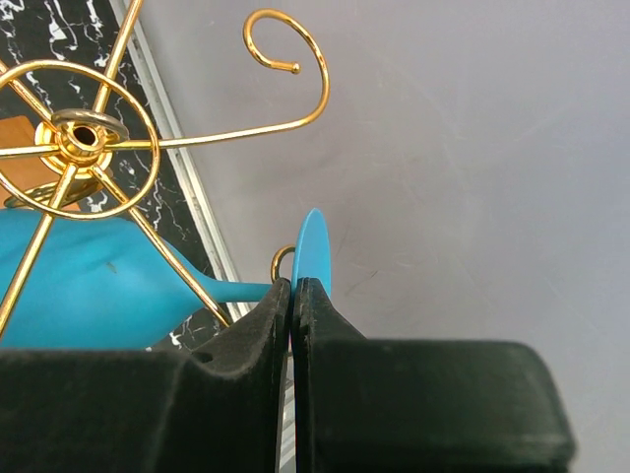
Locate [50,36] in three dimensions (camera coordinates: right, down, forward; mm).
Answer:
(-289, -221, 418)

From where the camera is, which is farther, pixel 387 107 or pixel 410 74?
pixel 387 107

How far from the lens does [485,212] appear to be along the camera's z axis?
278 mm

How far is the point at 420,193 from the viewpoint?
310 mm

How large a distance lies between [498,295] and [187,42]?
44.6 centimetres

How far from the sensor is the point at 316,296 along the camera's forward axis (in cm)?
11.8

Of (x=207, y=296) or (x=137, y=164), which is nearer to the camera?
(x=207, y=296)

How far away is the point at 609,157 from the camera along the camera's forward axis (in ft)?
0.71

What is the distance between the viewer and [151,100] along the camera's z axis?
484 mm

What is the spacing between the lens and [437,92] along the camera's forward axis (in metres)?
0.27

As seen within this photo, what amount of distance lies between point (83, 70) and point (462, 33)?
222 millimetres

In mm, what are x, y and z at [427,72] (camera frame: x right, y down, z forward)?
(79, -119, 273)

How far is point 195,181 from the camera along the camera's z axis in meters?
0.52

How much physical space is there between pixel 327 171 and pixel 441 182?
0.389 ft

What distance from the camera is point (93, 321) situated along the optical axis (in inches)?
6.39

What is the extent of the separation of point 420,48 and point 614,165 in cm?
14.3

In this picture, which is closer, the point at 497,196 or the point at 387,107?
the point at 497,196

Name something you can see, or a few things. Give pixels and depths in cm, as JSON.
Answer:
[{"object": "bowl", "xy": [42, 234], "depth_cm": 13.0}]
